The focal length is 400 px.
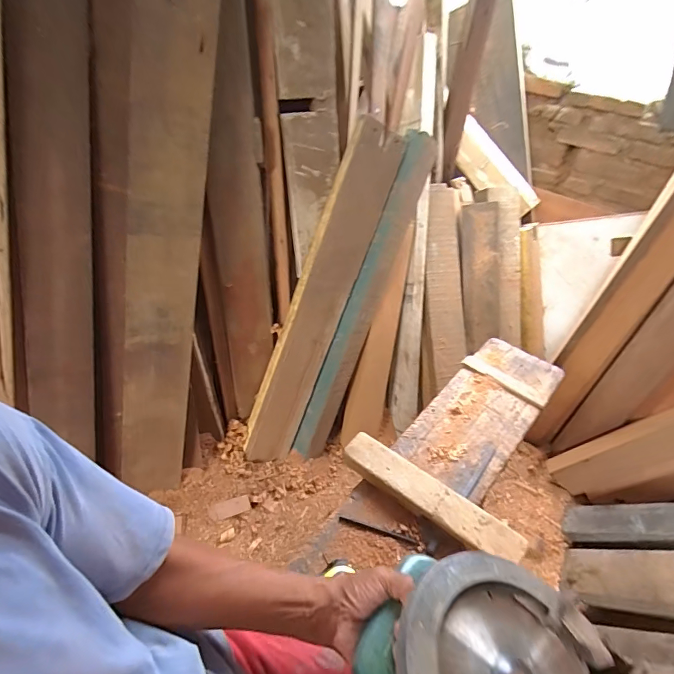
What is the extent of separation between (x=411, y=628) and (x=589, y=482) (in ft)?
3.796

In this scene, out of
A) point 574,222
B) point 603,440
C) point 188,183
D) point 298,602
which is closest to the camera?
point 298,602

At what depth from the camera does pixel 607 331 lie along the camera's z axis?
111.7 cm

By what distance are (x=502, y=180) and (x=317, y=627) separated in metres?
1.563

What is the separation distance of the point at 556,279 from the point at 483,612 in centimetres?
141.7

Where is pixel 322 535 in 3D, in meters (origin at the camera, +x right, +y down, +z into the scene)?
(-0.024, 0.334, 0.680)

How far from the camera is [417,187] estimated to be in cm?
111.6

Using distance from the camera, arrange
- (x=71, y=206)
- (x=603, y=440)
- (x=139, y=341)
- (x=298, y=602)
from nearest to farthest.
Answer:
(x=298, y=602), (x=71, y=206), (x=139, y=341), (x=603, y=440)

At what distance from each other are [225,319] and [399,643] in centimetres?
75.9

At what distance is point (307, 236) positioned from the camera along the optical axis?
987 millimetres

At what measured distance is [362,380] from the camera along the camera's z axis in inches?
53.58

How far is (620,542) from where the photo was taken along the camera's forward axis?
1056 mm

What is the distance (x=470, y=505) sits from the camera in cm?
67.4

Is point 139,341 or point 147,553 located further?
point 139,341

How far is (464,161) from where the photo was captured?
1.473 m

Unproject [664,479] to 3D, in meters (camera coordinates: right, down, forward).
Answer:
(0.962, 0.418, 1.188)

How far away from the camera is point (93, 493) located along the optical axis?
0.318 m

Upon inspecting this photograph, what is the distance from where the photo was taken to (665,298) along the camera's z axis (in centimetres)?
101.9

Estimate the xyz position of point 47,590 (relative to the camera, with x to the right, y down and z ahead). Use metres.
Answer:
(-0.177, 0.155, 0.247)

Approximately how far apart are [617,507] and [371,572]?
99.1cm

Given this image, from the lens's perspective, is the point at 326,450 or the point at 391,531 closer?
the point at 391,531

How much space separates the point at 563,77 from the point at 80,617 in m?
1.769

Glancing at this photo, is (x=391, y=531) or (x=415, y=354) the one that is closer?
(x=391, y=531)
